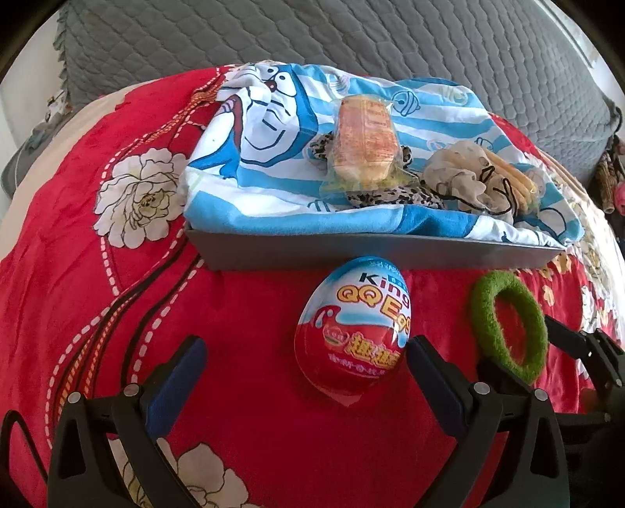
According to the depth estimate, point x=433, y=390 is 7.8cm from the camera.
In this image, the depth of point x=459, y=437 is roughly 5.4cm.
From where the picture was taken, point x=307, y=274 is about 13.3cm away.
